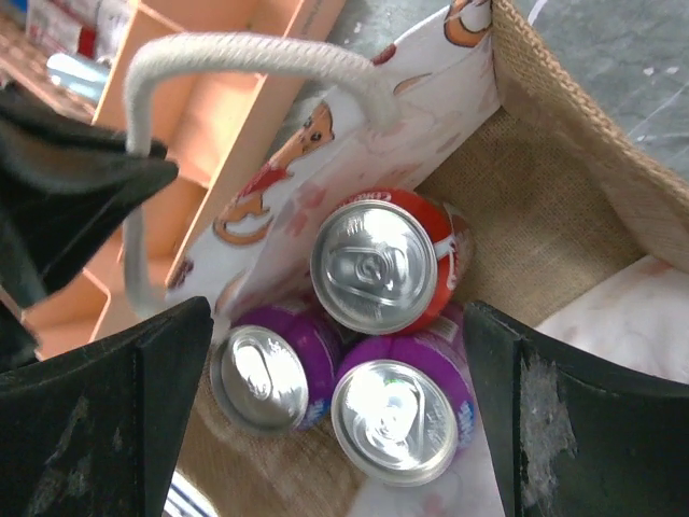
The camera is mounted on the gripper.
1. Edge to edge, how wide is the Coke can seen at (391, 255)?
Just about 6.2 cm.
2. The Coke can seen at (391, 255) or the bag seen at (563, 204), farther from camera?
I think the bag.
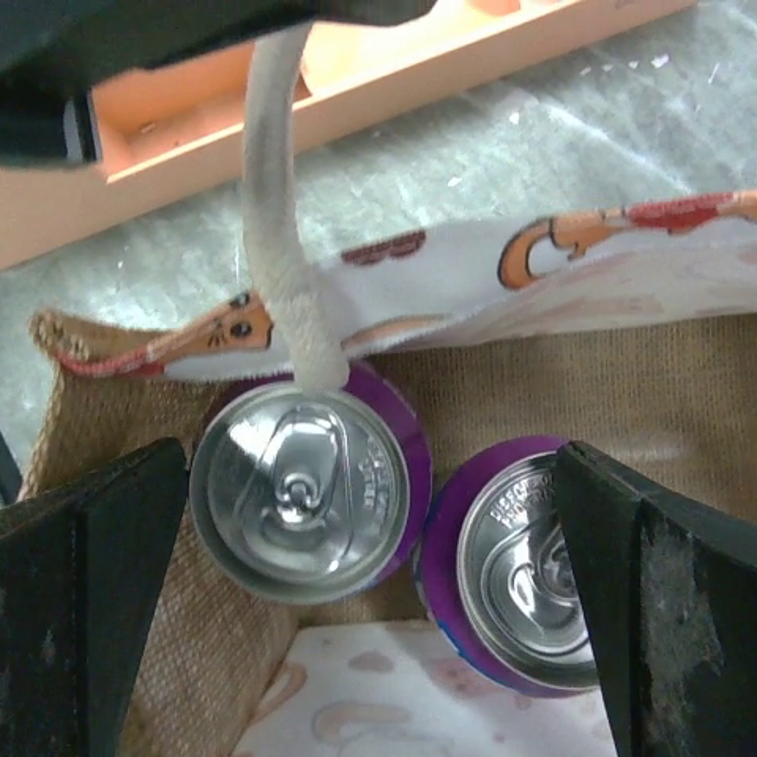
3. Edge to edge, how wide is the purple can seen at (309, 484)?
Just about 6.0 cm.
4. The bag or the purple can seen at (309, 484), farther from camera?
I think the bag.
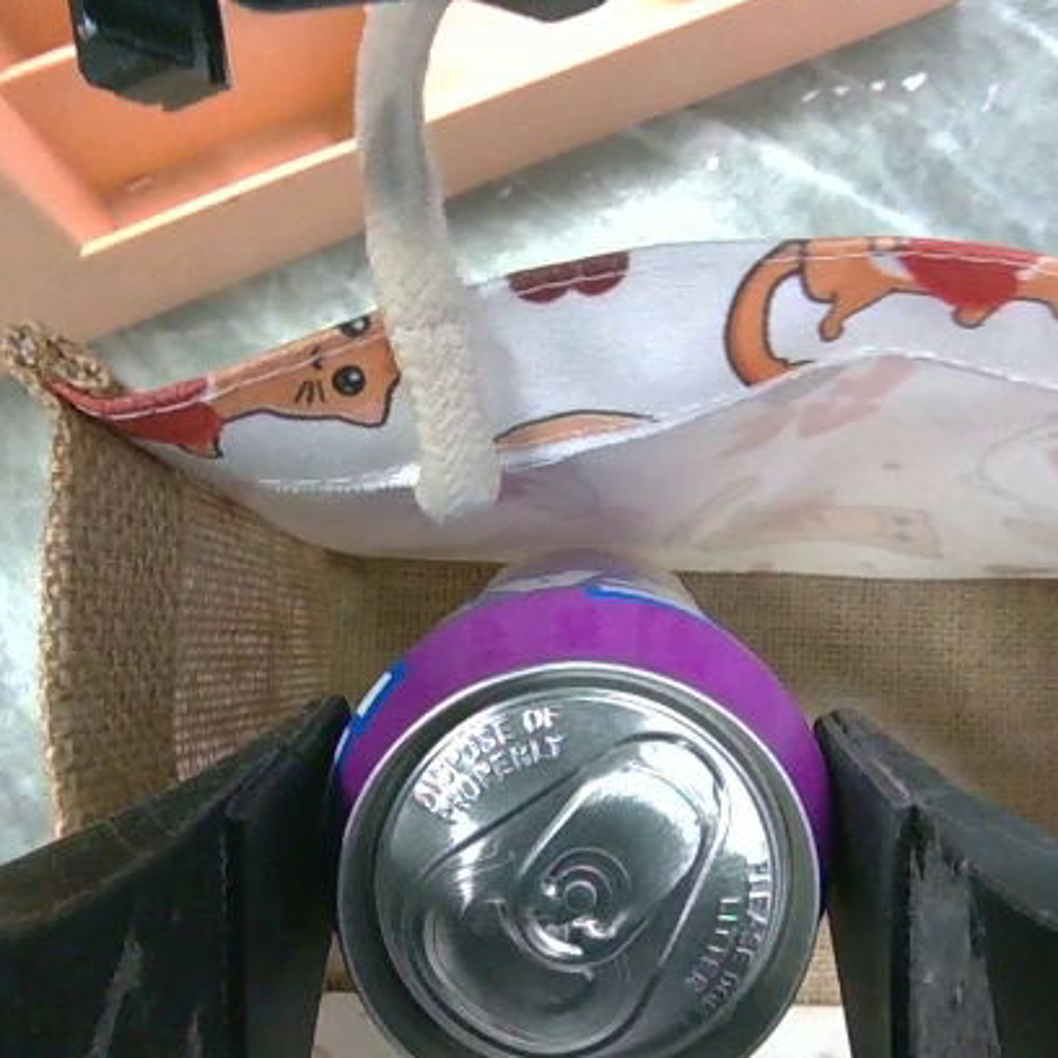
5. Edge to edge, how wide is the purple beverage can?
Just about 6.2 cm.
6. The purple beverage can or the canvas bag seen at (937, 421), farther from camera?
I think the canvas bag.
